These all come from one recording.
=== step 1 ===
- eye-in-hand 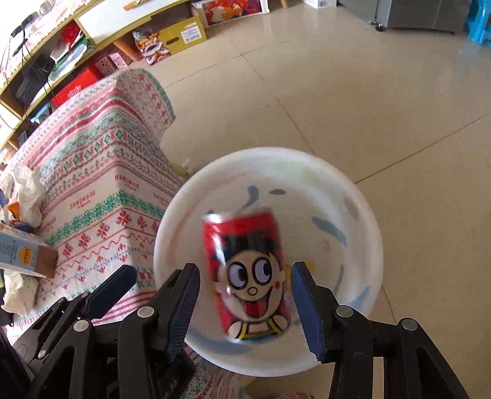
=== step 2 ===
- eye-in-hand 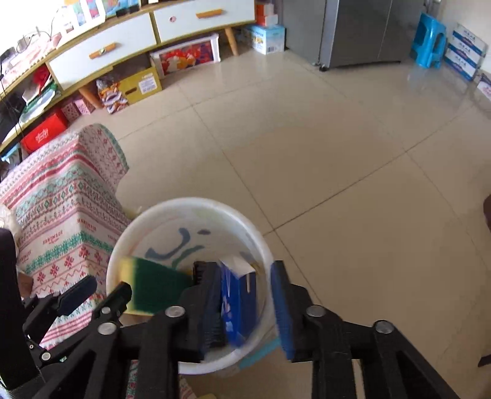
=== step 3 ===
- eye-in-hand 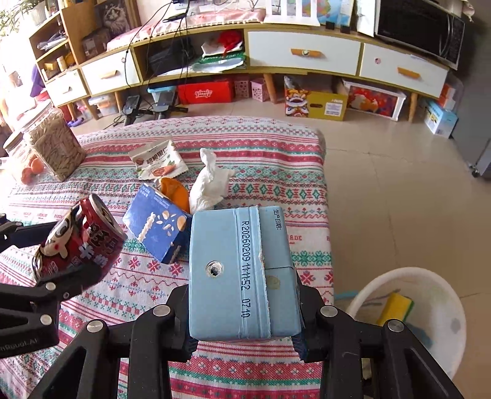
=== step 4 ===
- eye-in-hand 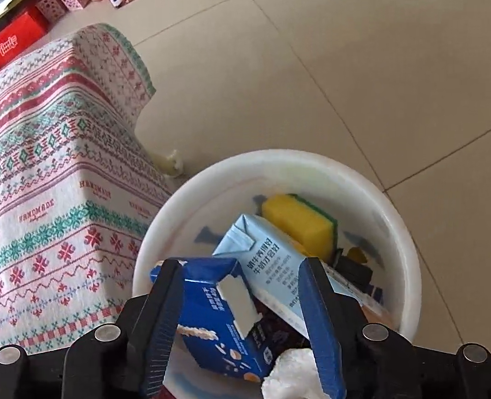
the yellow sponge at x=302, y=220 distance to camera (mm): 253
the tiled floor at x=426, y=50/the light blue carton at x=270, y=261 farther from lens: tiled floor
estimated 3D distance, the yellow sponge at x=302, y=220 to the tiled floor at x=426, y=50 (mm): 646
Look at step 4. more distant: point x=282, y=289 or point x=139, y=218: point x=139, y=218
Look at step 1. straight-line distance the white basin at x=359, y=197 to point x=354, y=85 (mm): 690
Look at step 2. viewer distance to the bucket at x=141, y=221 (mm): 261
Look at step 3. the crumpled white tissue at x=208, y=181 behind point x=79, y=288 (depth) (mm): 155
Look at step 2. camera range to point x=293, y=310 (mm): 78
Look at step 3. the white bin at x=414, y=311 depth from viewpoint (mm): 230
